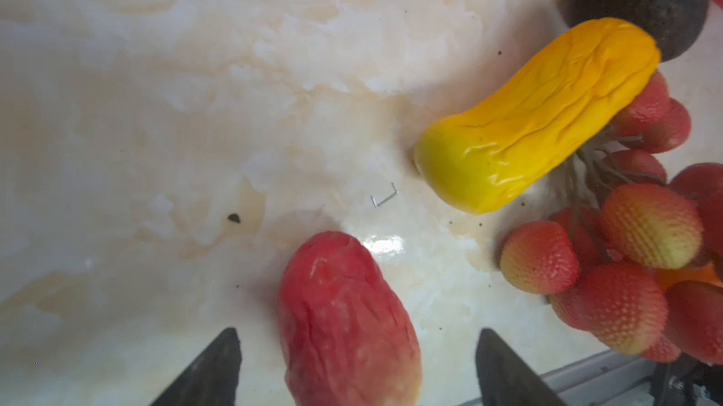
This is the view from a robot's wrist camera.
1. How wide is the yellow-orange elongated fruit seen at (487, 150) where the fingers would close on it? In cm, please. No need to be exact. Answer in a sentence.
The physical width of the yellow-orange elongated fruit seen at (487, 150) comes out to 4 cm.
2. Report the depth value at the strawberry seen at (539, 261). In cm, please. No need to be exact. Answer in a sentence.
The z-distance from the camera to the strawberry seen at (539, 261) is 16 cm.
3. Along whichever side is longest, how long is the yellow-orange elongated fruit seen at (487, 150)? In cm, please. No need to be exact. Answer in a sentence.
Taking its longest dimension, the yellow-orange elongated fruit seen at (487, 150) measures about 11 cm.
